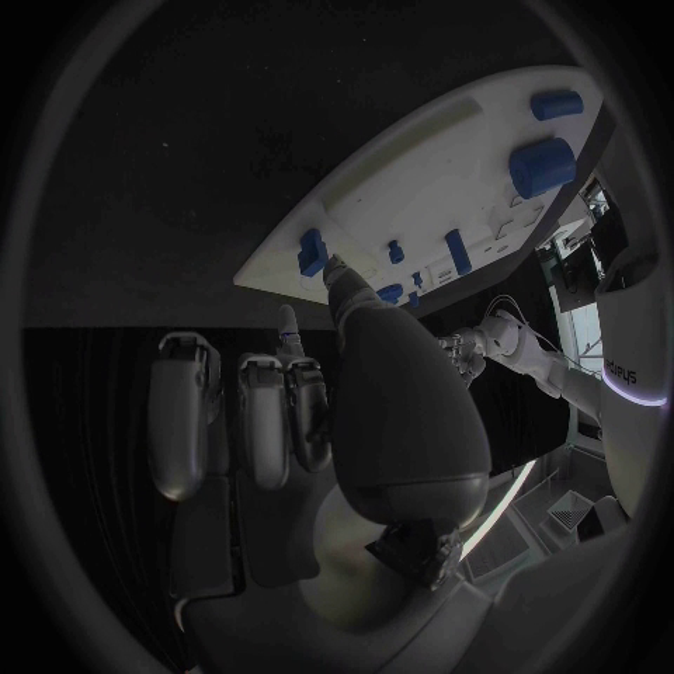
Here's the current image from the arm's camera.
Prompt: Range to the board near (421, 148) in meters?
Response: About 0.077 meters

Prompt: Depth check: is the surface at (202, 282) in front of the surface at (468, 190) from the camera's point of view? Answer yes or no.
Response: No

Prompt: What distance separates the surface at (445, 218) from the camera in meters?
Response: About 0.141 meters

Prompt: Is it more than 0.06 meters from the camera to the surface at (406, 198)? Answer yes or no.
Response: Yes

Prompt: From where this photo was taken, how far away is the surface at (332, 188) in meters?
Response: About 0.109 meters

